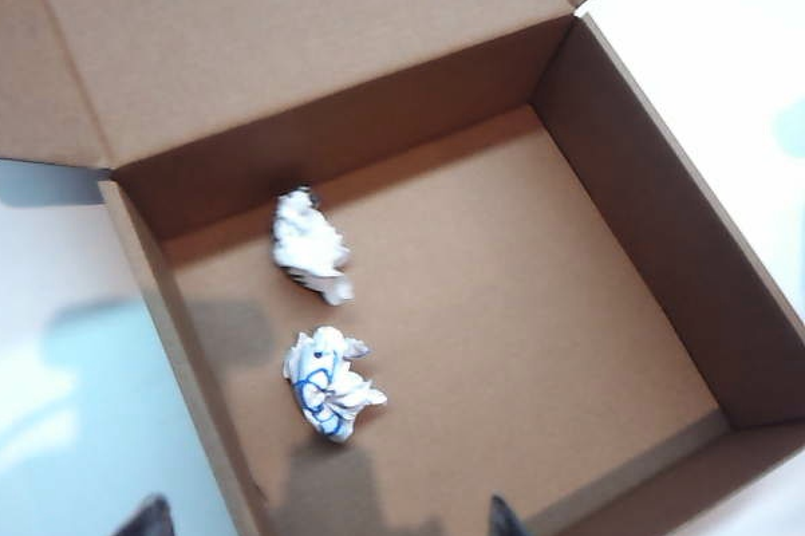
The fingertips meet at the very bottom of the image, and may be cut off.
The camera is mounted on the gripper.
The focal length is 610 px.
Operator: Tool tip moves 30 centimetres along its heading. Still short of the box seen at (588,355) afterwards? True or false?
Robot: False
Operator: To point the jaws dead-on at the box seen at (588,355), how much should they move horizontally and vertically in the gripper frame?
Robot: Right by 9.9 centimetres; down by 8.6 centimetres
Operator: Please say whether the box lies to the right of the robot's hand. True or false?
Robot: True
